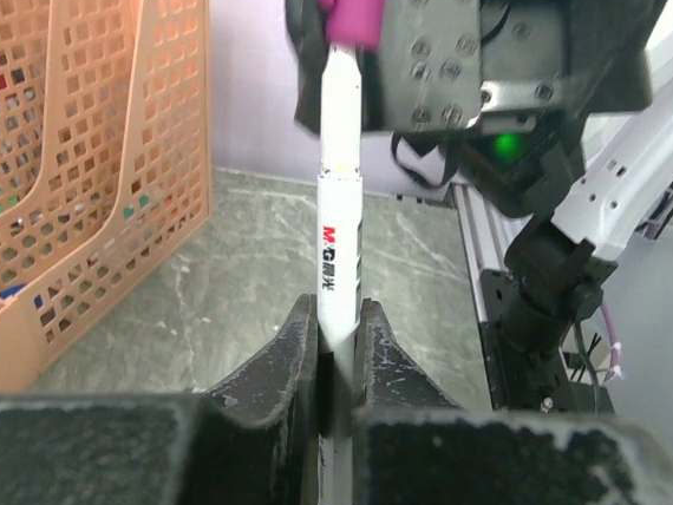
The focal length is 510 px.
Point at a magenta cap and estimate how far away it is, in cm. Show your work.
Pixel: (353, 0)
Endpoints: (320, 7), (384, 7)
Apparent span = 384 - 320 = 64 px
Physical span ≈ 1.3 cm
Depth = focal length × physical span / apparent span = 510 × 1.3 / 64 = 10.4 cm
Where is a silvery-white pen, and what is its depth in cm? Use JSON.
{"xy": [339, 236], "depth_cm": 10.7}
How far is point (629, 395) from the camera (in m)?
0.511
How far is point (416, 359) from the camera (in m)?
0.504
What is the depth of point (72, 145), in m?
0.469
